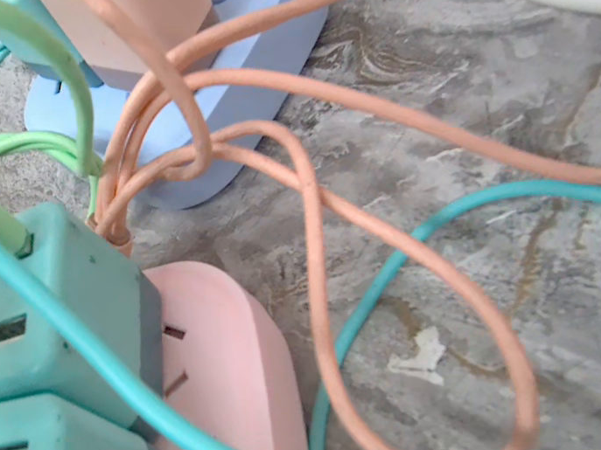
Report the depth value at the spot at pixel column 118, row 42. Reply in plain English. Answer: Roughly 16.7 cm.
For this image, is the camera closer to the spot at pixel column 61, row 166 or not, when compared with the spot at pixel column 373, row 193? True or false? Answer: false
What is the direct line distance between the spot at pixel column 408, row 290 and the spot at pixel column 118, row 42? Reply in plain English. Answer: Just about 10.1 cm.
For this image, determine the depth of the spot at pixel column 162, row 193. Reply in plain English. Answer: Maybe 20.7 cm.
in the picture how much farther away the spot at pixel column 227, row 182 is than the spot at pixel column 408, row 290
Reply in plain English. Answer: The spot at pixel column 227, row 182 sits 3.1 cm further back.
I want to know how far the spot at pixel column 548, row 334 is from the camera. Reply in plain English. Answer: The depth is 15.4 cm.
